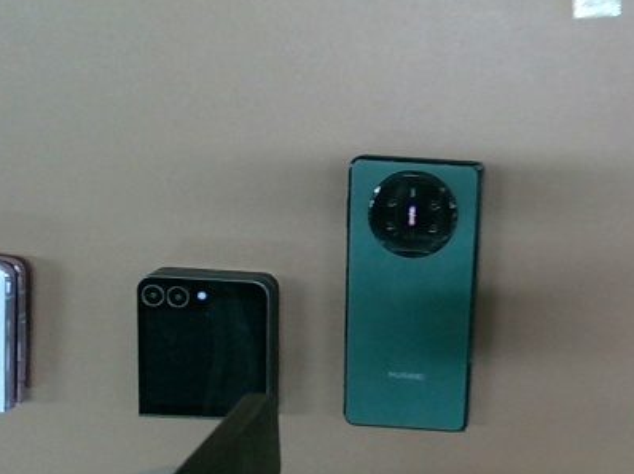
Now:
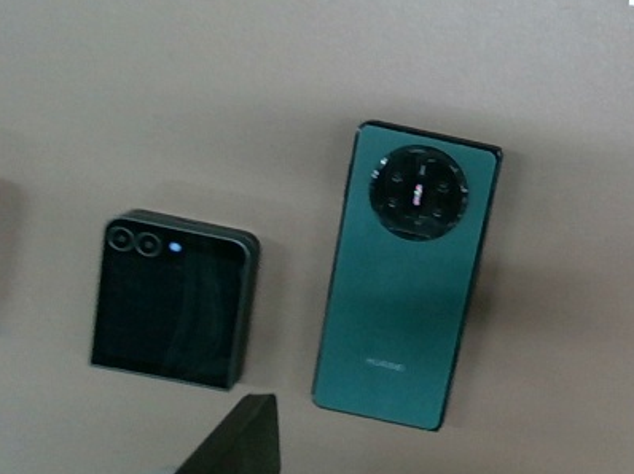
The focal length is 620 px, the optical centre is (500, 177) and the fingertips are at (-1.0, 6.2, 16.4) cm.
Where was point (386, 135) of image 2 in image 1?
[376, 167]
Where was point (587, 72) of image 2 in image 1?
[547, 83]
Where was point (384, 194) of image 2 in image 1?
[382, 220]
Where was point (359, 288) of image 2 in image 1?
[372, 308]
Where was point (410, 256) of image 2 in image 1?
[413, 272]
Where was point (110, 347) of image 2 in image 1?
[156, 396]
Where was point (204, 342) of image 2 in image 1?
[240, 380]
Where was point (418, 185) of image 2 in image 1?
[411, 207]
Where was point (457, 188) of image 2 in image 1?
[447, 205]
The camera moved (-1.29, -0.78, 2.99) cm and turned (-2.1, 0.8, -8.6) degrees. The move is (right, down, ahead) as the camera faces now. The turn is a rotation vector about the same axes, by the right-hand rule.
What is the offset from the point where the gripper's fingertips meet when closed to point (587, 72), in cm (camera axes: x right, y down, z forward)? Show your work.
In image 1: (547, 83)
Lens distortion: small
Without the rotation = (547, 83) rotated by (2.1, -0.8, 8.6) degrees = (554, 67)
Disparity in x = 554 - 587 = -33 px
Pixels from centre = 554 - 500 = 54 px
Depth = (focal length * move right - pixels from centre * move ahead) / disparity = (620 * (-1.29) - 54 * 2.99) / (-33) = (-799.8 - 161.46) / (-33) = -961.26 / (-33) = 29.1 cm
Right of the camera = (x - centre x) * depth / focal length = (587 - 500) * 29.1 / 620 = 4.1 cm
Down from the camera = (y - centre y) * depth / focal length = (72 - 177) * 29.1 / 620 = -4.9 cm
From the fingertips = (right, down, depth) - fingertips = (4.1, -4.9, 29.1) - (-1.0, 6.2, 16.4) = (5.1, -11.1, 12.7) cm
Between the fingers? no
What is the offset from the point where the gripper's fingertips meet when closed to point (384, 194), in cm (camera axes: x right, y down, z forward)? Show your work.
In image 1: (382, 220)
Lens distortion: small, but the point shifts too little to triangulate reliably
Depth by eye ~ 29.9 cm
Right of the camera = (x - centre x) * depth / focal length = (384 - 500) * 29.9 / 620 = -5.6 cm
Down from the camera = (y - centre y) * depth / focal length = (194 - 177) * 29.9 / 620 = 0.8 cm
From the fingertips = (right, down, depth) - fingertips = (-5.6, 0.8, 29.9) - (-1.0, 6.2, 16.4) = (-4.6, -5.4, 13.5) cm
Between the fingers? no
